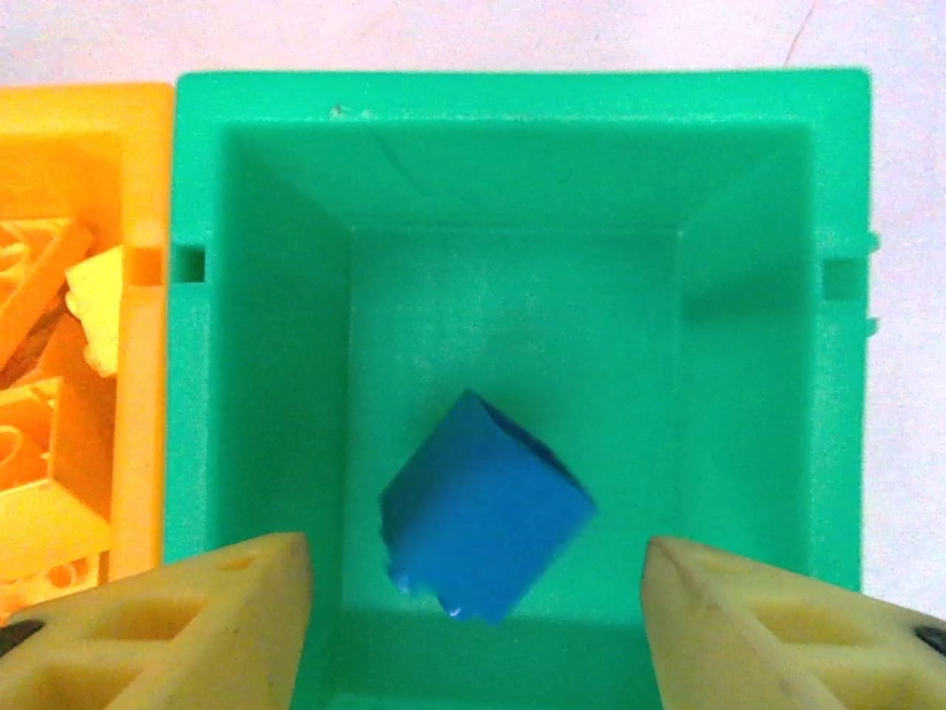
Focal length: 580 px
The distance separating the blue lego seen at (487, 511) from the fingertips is 4 centimetres.
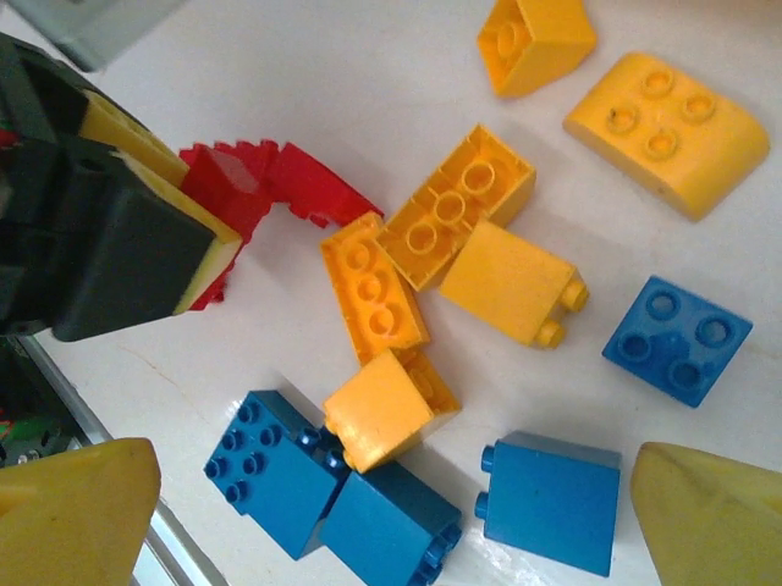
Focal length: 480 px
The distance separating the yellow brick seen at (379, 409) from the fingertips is 9 centimetres.
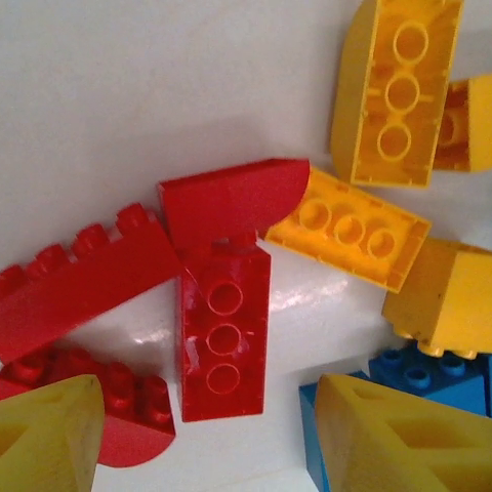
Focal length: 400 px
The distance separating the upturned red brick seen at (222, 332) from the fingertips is 5 centimetres.
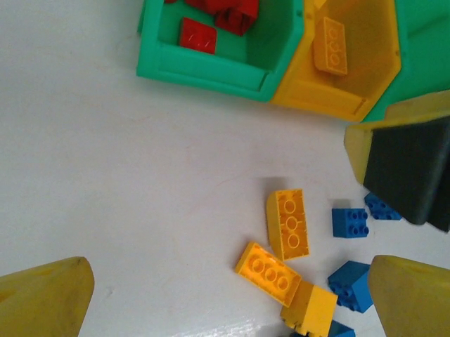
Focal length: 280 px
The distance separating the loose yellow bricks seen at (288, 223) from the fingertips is 18 centimetres.
